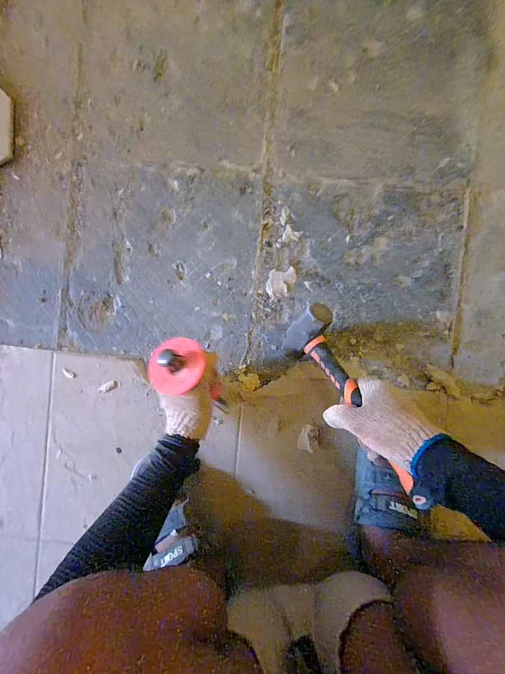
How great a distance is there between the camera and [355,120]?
1.633 ft

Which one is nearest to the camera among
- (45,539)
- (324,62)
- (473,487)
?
(473,487)

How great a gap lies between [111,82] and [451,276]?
652mm

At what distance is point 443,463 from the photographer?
35.9cm

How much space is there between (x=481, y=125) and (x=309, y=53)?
11.64 inches

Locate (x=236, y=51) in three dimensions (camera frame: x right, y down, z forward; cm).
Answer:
(-2.6, -46.9, 50.4)

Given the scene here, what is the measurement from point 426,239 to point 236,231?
309 mm

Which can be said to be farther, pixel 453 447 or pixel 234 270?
pixel 234 270

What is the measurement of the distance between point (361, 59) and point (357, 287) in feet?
1.19

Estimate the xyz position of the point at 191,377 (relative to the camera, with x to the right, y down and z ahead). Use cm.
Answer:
(-8.2, 5.3, 41.1)

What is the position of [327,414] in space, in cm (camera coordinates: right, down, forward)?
(10.2, 10.5, 43.0)

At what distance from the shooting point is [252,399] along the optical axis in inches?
20.83

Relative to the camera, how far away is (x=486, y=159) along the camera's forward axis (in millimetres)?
486

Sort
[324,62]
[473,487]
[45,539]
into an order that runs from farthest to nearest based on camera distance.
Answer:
[45,539] > [324,62] > [473,487]

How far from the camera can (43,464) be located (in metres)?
0.55

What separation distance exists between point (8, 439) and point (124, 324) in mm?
294

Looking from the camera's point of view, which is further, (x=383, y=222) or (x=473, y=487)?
(x=383, y=222)

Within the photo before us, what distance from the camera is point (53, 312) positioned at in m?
0.55

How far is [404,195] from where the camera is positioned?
500mm

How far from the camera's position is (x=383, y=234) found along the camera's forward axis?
0.51 m

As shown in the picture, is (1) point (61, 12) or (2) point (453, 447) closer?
(2) point (453, 447)

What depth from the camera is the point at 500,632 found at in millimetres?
277

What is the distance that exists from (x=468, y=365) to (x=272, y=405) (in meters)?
0.33
